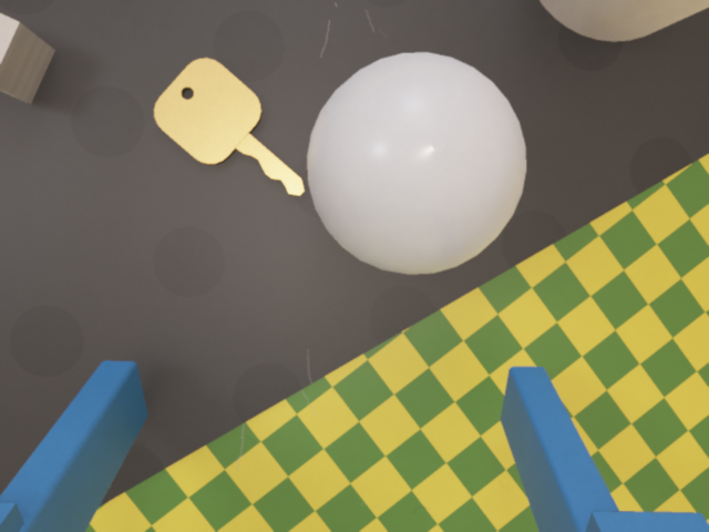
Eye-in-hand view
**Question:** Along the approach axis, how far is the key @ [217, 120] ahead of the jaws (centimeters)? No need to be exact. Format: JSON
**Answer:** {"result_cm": 4}

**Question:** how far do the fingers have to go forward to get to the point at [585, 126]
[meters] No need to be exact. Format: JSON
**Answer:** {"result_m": 0.05}

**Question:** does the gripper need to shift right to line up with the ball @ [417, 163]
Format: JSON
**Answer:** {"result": true}

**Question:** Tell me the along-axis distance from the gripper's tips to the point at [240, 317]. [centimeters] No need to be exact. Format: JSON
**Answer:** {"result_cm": 2}

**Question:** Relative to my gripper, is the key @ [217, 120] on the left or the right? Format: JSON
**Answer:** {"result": "left"}

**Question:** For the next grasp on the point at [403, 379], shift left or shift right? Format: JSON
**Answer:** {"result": "right"}

